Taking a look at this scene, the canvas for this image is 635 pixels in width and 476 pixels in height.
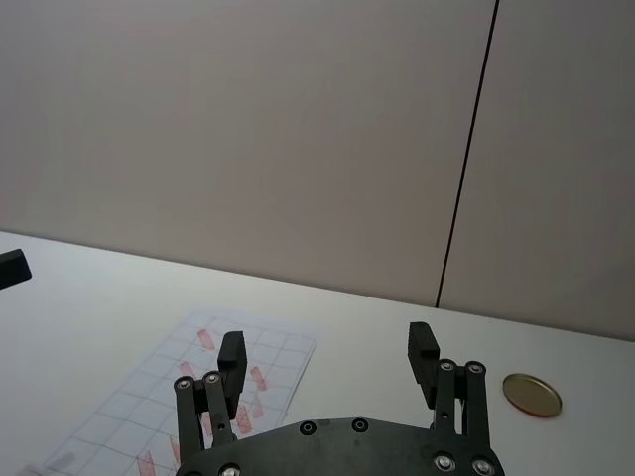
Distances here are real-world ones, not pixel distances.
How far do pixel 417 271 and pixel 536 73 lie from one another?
0.967 feet

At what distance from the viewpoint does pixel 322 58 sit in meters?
0.500

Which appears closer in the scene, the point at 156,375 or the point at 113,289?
the point at 156,375

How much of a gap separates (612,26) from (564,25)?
45 millimetres

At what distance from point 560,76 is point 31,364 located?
2.367 feet

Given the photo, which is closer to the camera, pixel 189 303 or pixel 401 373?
pixel 401 373

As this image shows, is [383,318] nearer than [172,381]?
No

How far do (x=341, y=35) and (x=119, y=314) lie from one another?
0.492 meters

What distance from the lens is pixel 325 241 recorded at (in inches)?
23.93

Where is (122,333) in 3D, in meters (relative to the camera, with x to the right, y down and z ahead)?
(-0.263, 0.132, 0.536)

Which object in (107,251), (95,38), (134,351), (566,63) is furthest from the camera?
(107,251)

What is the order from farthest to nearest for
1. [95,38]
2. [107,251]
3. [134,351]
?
1. [107,251]
2. [95,38]
3. [134,351]

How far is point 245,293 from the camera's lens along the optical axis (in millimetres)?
625

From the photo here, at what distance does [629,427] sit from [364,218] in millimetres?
389

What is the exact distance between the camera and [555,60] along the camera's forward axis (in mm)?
434

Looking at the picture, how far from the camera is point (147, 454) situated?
1.293 ft

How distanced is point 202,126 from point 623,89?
532mm

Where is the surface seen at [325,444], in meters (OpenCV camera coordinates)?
(0.003, 0.053, 0.099)

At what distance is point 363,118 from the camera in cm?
51.7

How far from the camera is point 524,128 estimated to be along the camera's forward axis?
47.0cm

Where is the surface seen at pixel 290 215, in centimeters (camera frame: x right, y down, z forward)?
(-3.5, -3.5, 60.7)

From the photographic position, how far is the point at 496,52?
44.7cm

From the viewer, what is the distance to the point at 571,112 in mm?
450
